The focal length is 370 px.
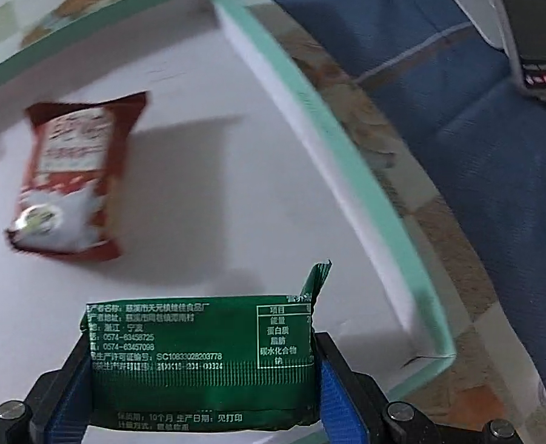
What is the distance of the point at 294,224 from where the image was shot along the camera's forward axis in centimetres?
16.3

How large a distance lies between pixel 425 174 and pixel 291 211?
72 millimetres

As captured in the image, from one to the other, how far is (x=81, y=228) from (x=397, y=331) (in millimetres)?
138

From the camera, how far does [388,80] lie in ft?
0.635

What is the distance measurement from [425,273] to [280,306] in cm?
6.1

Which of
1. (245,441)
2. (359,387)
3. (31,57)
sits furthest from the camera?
(31,57)

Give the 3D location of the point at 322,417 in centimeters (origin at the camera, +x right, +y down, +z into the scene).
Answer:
(1.6, 5.5, 9.7)

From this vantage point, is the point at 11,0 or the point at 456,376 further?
the point at 11,0

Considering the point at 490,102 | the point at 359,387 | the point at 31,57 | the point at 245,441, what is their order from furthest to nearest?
the point at 490,102 > the point at 31,57 > the point at 245,441 > the point at 359,387

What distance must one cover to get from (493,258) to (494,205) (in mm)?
28

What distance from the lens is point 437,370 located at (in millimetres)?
123

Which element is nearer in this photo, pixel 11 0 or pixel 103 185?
pixel 103 185

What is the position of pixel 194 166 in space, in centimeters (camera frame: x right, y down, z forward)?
(-3.6, -2.6, 16.9)

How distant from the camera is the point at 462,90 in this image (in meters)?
0.197

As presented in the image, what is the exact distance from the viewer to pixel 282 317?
0.103 metres

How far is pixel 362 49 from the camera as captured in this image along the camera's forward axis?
0.655 feet

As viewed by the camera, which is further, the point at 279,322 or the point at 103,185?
the point at 103,185

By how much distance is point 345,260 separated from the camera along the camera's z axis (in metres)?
0.160

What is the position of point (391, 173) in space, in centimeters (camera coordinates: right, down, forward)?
(5.9, -2.3, 17.5)

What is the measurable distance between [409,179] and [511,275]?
7.6 centimetres

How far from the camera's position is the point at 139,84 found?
0.601 feet

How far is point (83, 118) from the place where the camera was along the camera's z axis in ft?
0.478

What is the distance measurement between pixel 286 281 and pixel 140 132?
0.101 m
